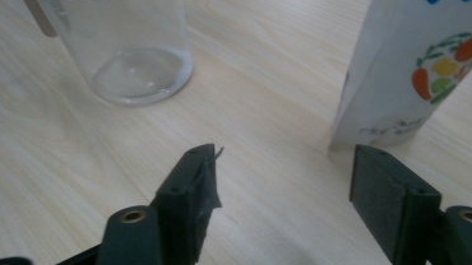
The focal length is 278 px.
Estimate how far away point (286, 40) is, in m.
0.256
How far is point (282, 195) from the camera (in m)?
0.159
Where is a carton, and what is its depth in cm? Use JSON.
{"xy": [429, 63], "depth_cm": 12.1}
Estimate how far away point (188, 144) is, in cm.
17.8
